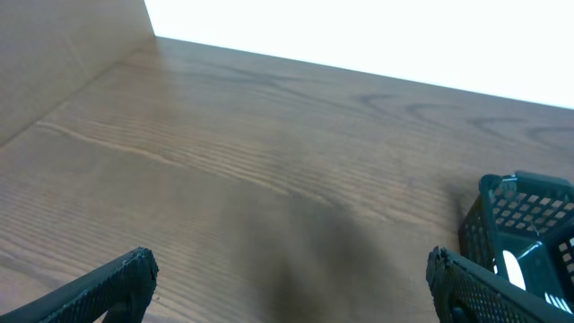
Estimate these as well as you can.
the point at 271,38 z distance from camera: 24.4 in.
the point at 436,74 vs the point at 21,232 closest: The point at 21,232.
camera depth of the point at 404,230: 14.4 in.
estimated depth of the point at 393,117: 20.1 in.
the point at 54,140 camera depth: 17.9 in.
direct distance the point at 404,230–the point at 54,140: 21.1 in.
